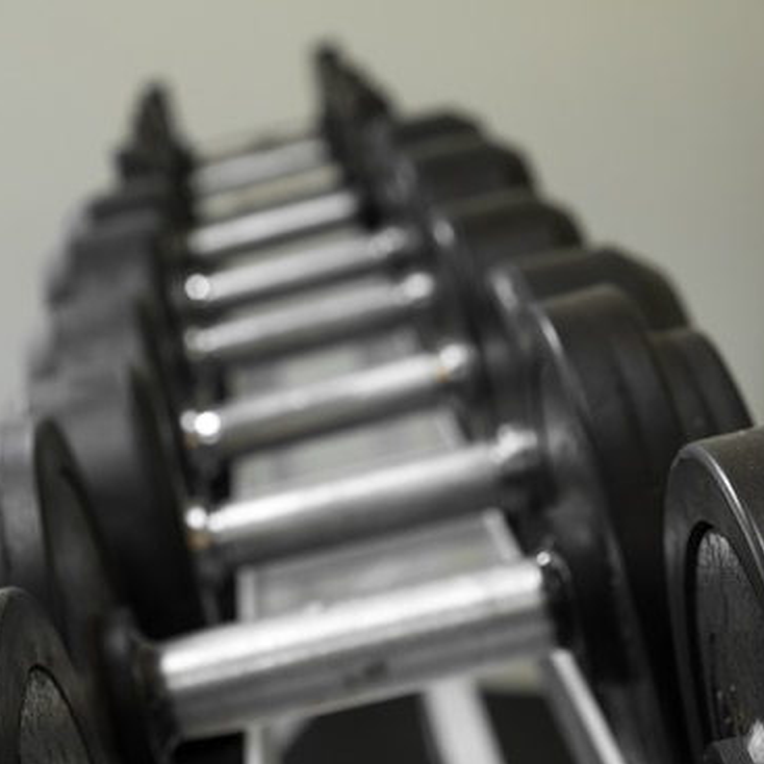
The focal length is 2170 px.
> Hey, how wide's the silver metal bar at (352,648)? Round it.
Around 4cm, I'd say.
